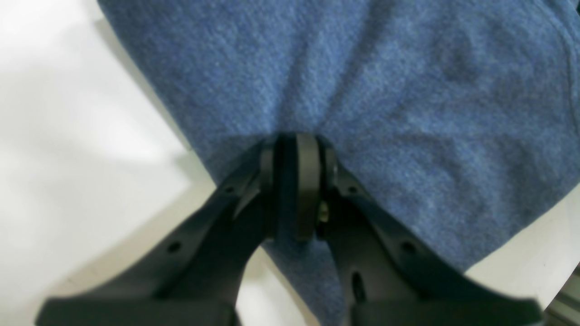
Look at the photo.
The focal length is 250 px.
1. Looking at this photo, would you say pixel (273, 99) is nearer to the camera than pixel (398, 236)? (Y/N)
N.
2. depth from camera for pixel (107, 188)
Answer in a sentence.
From where the picture was taken, pixel (107, 188) is about 10.9 cm away.
3. In the actual world, pixel (107, 188) is how far from pixel (273, 99)? Answer in a sentence.
Taking depth into account, pixel (107, 188) and pixel (273, 99) are 8.4 cm apart.
